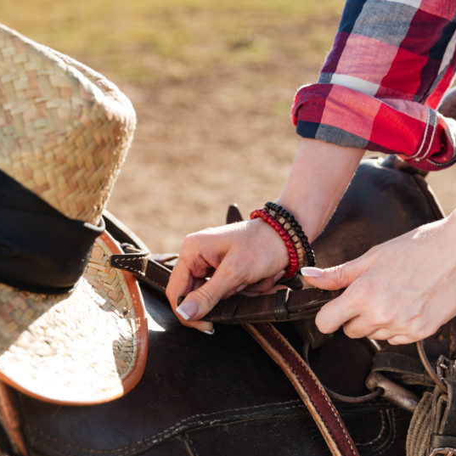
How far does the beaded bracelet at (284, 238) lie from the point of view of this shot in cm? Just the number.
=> 81
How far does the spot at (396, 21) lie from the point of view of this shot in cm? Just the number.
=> 84
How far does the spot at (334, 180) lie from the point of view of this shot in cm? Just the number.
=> 84
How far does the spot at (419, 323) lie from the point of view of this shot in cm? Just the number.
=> 70
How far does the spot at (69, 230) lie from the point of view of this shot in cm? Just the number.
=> 64
